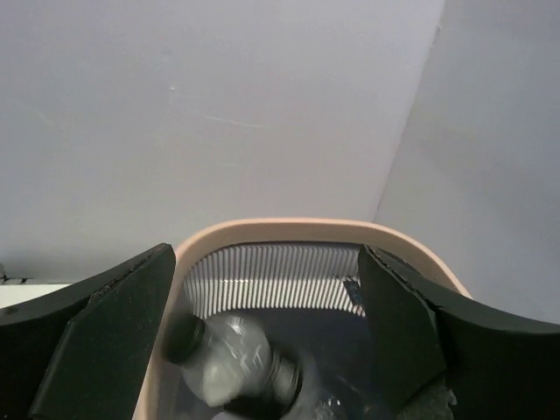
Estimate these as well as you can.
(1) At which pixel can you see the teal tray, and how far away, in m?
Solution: There isn't a teal tray in this view.
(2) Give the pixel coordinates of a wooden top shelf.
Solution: The camera can't see the wooden top shelf from here.
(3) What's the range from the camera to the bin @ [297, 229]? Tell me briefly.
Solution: About 0.353 metres.
